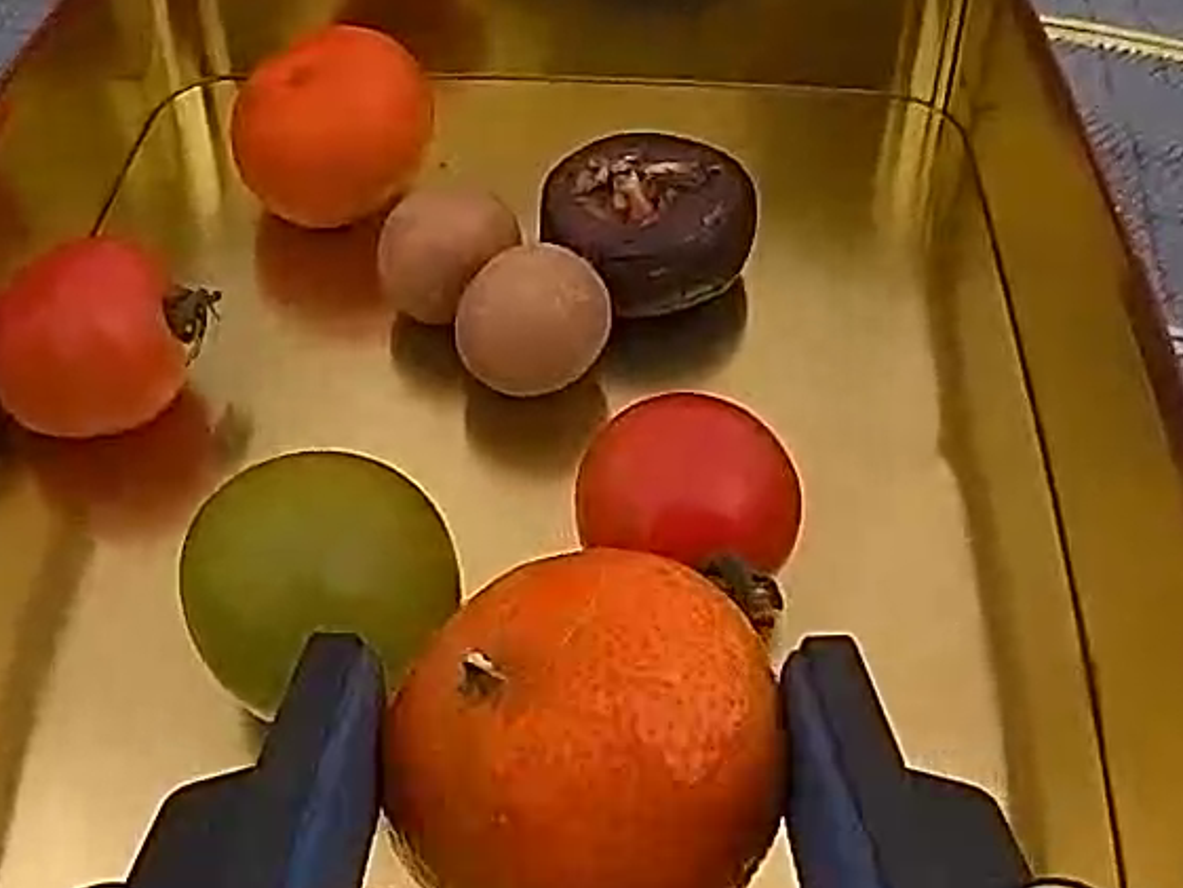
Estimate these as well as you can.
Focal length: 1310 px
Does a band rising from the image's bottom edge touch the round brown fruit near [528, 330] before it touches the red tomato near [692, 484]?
No.
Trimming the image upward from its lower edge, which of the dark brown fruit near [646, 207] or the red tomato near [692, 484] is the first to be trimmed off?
The red tomato.
